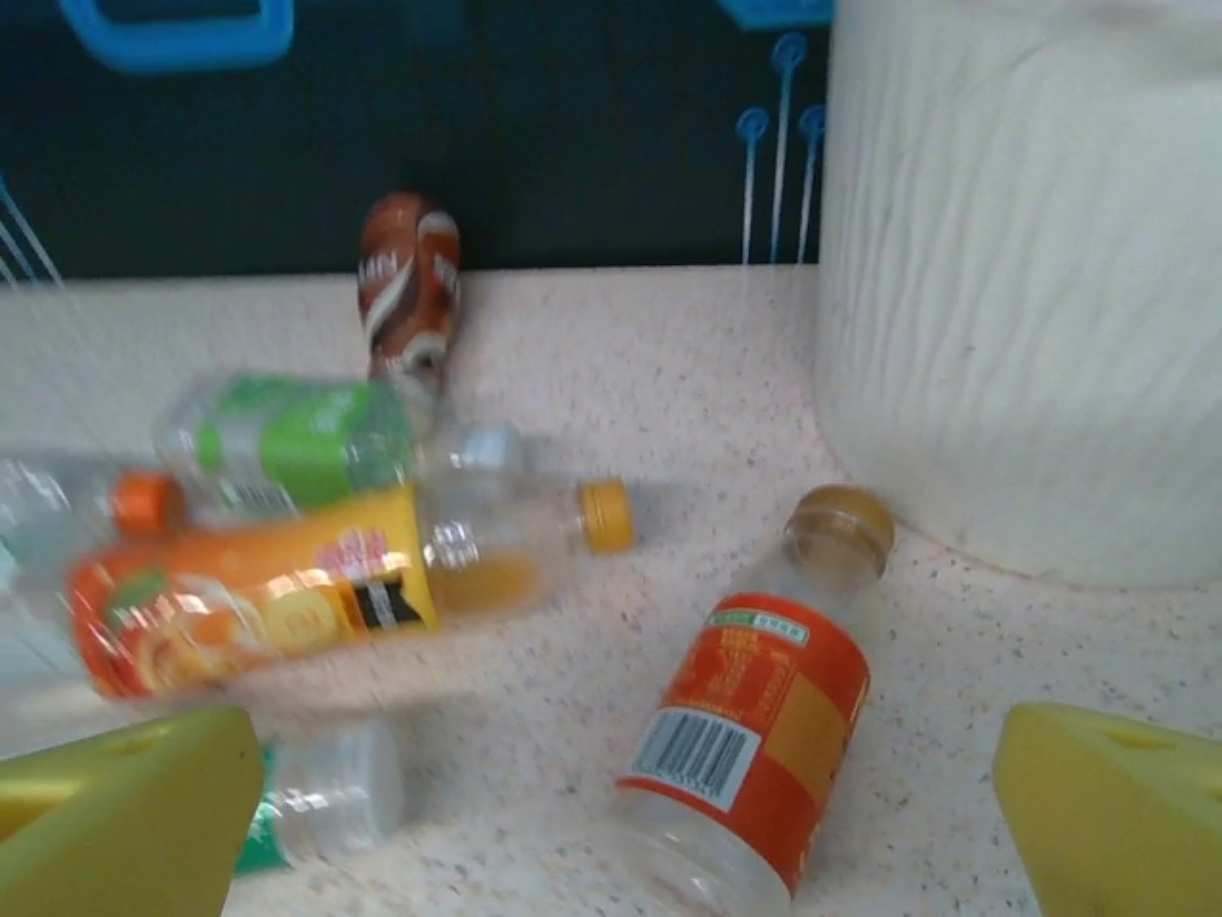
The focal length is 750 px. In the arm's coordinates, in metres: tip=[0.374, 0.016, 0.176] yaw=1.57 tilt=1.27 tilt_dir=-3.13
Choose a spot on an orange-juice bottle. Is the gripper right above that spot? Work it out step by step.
Orange-juice bottle: at (287, 593)
Going straight down, the gripper lands: below the picture
Error right in the picture ≈ -0.124 m
Error up in the picture ≈ 0.117 m
Picture right, in the arm's axes = (cos(yaw), sin(yaw)) = (cos(1.57), sin(1.57)) = (0.001, 1.000)
Picture up, in the arm's axes = (-sin(yaw), cos(yaw)) = (-1.000, 0.001)
Move = error right · picture right + error up · picture up = -0.124 · (0.001, 1.000) + 0.117 · (-1.000, 0.001) = (-0.117, -0.124) m
New position = tip + move = (0.374, 0.016) + (-0.117, -0.124) = (0.257, -0.108) m
Distance to move = √((-0.117)² + (-0.124)²) = 0.170 m
Lined up (within 0.02 m)? 0.170 ≥ 0.02, so no
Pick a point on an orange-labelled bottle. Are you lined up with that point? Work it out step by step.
Orange-labelled bottle: at (755, 736)
Going straight down, the gripper lands: below the picture
Error right in the picture ≈ 0.032 m
Error up in the picture ≈ 0.055 m
Picture right, in the arm's axes = (cos(yaw), sin(yaw)) = (cos(1.57), sin(1.57)) = (0.001, 1.000)
Picture up, in the arm's axes = (-sin(yaw), cos(yaw)) = (-1.000, 0.001)
Move = error right · picture right + error up · picture up = 0.032 · (0.001, 1.000) + 0.055 · (-1.000, 0.001) = (-0.055, 0.032) m
New position = tip + move = (0.374, 0.016) + (-0.055, 0.032) = (0.319, 0.048) m
Distance to move = √((-0.055)² + 0.032²) = 0.064 m
Lined up (within 0.02 m)? 0.064 ≥ 0.02, so no
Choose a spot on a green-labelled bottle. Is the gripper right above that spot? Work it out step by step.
Green-labelled bottle: at (287, 440)
Going straight down, the gripper lands: below the picture
Error right in the picture ≈ -0.148 m
Error up in the picture ≈ 0.197 m
Picture right, in the arm's axes = (cos(yaw), sin(yaw)) = (cos(1.57), sin(1.57)) = (0.001, 1.000)
Picture up, in the arm's axes = (-sin(yaw), cos(yaw)) = (-1.000, 0.001)
Move = error right · picture right + error up · picture up = -0.148 · (0.001, 1.000) + 0.197 · (-1.000, 0.001) = (-0.197, -0.148) m
New position = tip + move = (0.374, 0.016) + (-0.197, -0.148) = (0.177, -0.132) m
Distance to move = √((-0.197)² + (-0.148)²) = 0.246 m
Lined up (within 0.02 m)? 0.246 ≥ 0.02, so no
